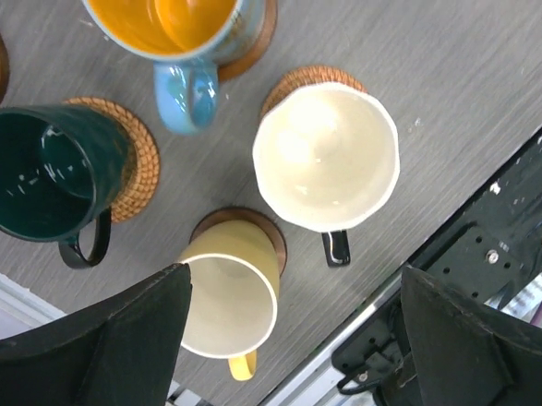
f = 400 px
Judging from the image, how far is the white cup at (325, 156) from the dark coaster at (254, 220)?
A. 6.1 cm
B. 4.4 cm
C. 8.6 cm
C.
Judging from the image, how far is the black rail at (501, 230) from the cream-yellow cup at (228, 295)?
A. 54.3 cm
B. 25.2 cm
B.
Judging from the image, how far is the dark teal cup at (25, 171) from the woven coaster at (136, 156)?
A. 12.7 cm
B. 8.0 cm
B.
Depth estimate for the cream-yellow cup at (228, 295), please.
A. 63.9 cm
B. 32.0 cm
B.
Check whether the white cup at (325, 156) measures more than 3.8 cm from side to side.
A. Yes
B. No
A.
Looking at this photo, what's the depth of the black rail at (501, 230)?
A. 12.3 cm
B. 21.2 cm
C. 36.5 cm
C.
